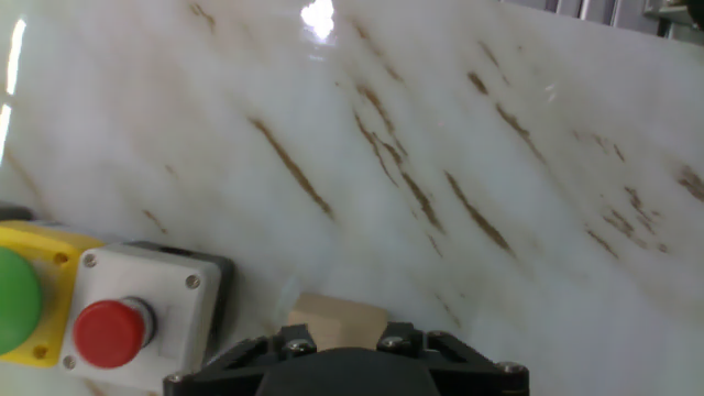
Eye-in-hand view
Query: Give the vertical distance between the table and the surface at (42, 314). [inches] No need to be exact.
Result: It's 3 in up.
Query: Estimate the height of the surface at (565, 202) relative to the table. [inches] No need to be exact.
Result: Its height is 0 in.
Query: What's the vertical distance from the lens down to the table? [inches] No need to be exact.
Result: It's 14 in up.
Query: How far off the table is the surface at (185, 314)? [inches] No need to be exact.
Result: It's 3 in up.
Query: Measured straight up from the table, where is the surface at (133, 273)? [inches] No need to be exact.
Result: It's 3 in up.
